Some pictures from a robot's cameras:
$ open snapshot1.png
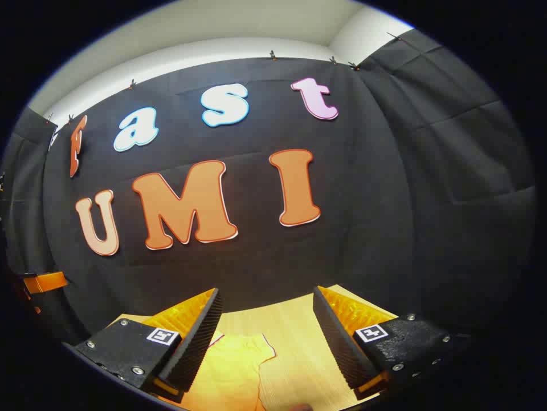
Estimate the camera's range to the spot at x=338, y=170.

roughly 684 mm

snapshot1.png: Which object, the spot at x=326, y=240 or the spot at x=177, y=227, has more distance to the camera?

the spot at x=326, y=240

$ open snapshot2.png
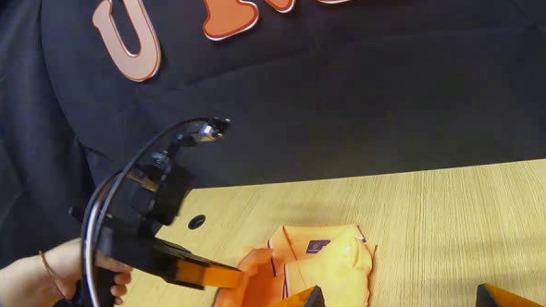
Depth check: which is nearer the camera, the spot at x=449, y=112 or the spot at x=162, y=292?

the spot at x=449, y=112

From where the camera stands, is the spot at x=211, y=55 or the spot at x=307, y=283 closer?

the spot at x=307, y=283

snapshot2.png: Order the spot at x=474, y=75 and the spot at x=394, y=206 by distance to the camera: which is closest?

the spot at x=474, y=75

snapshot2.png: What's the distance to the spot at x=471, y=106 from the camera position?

roughly 367 mm

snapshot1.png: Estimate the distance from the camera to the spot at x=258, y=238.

roughly 618 mm

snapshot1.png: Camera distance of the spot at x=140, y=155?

roughly 521 mm

